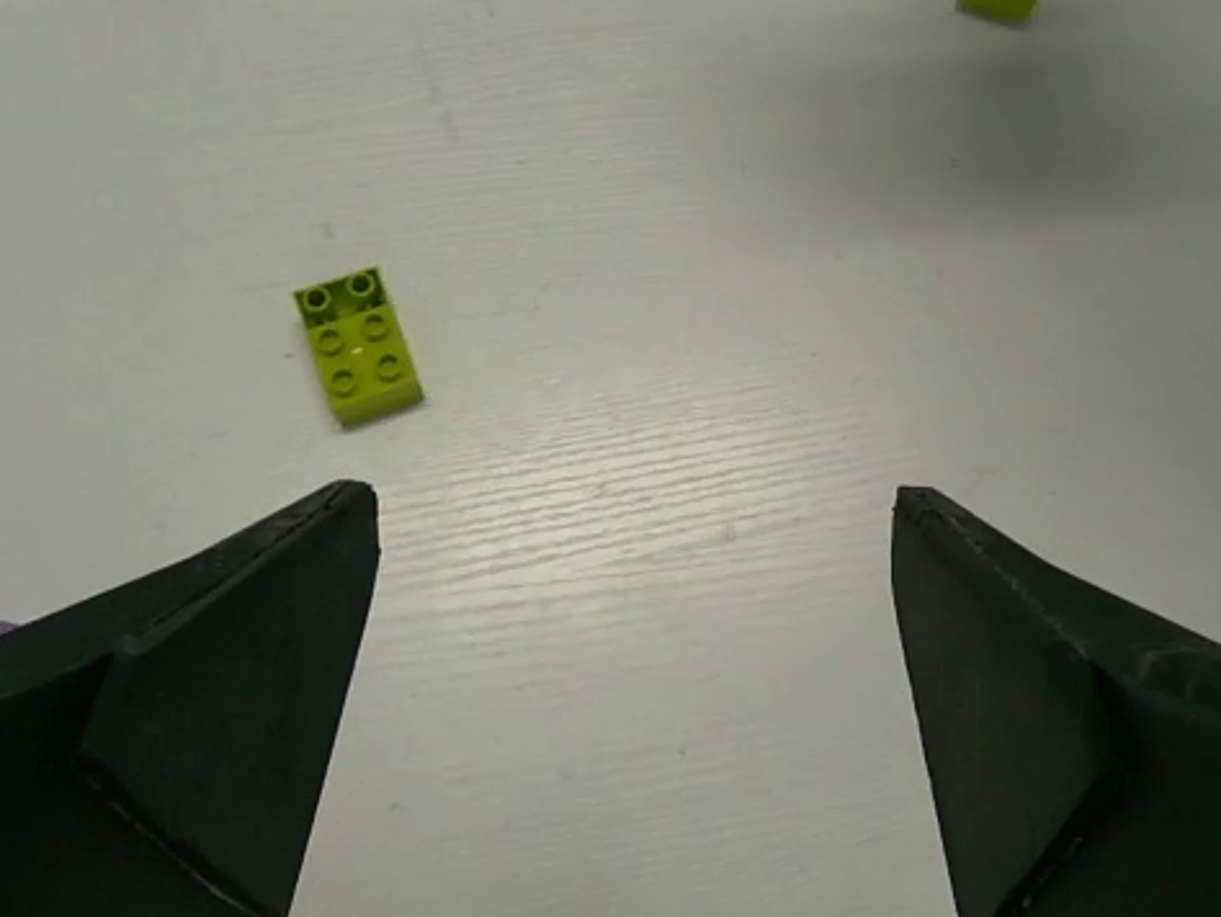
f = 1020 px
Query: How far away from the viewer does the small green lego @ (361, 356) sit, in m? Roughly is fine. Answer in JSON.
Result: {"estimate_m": 0.35}
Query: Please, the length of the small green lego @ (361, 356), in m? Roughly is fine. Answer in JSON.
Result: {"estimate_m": 0.05}
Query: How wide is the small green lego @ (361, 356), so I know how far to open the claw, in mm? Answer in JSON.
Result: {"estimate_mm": 31}
